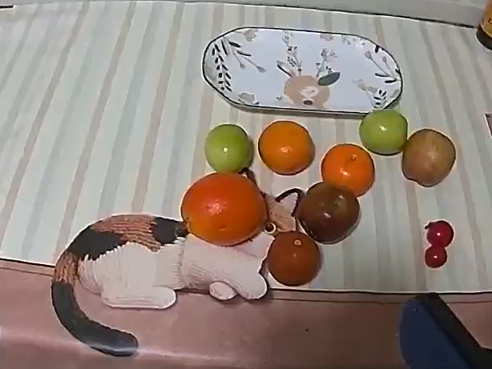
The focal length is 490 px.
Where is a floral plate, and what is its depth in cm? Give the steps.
Position in the image: (262, 69)
Edges: (203, 65), (401, 76)
Size in the image = √((401 − 203)² + (76 − 65)²) = 198 px
Actual size ≈ 27.0 cm
Distance = focal length × actual size / size in the image = 490 × 27.0 / 198 = 66.8 cm
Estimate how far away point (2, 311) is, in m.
0.47
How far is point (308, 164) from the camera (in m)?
0.56
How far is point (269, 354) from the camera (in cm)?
43.9
